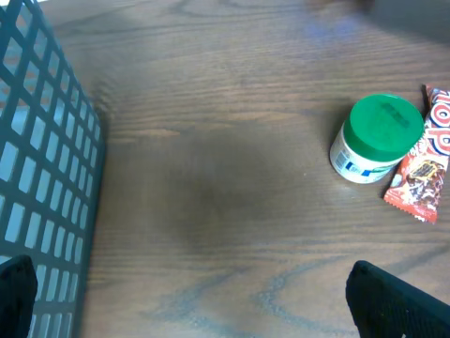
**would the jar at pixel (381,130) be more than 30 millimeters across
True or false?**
True

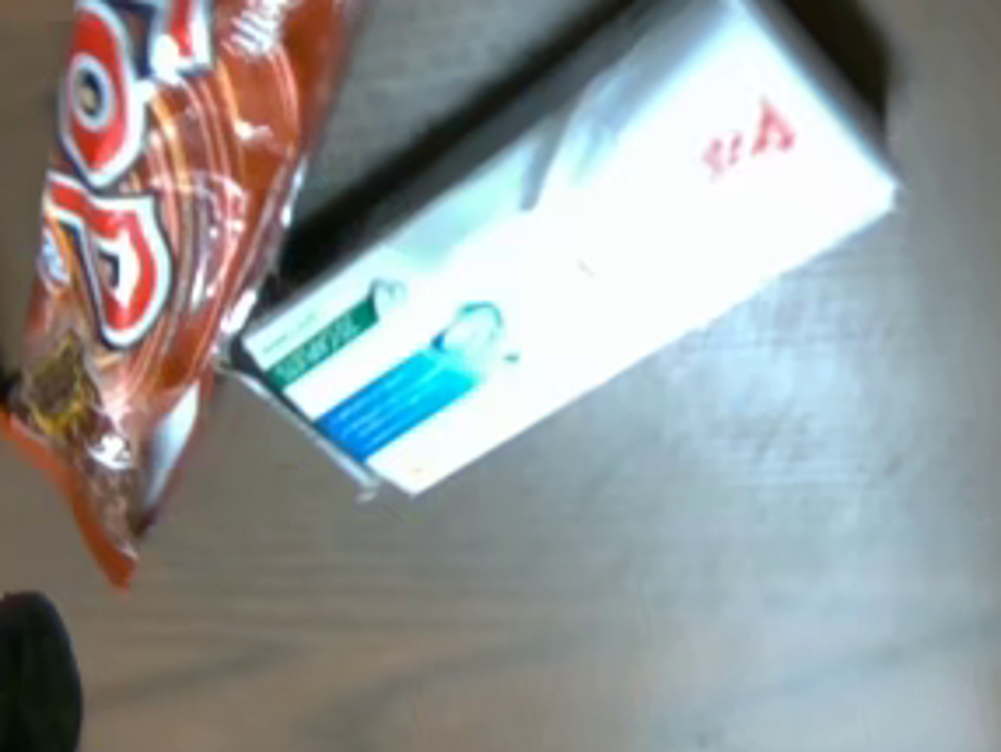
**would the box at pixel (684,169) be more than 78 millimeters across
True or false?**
False

